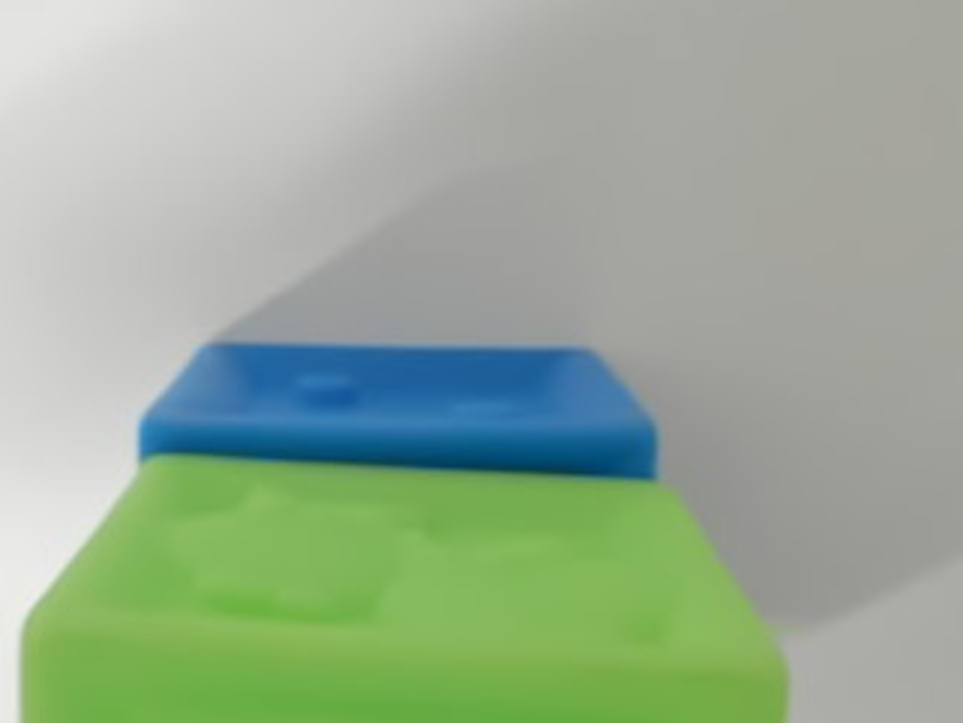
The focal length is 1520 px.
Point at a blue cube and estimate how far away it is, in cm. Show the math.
Pixel: (532, 412)
Edges: (167, 395), (647, 415)
Span in the image = √((647 - 167)² + (415 - 395)²) = 480 px
True span ≈ 5.2 cm
Depth = focal length × true span / span in the image = 1520 × 5.2 / 480 = 16.5 cm
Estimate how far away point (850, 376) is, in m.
0.20
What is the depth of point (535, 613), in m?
0.11
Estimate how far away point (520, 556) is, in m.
0.13
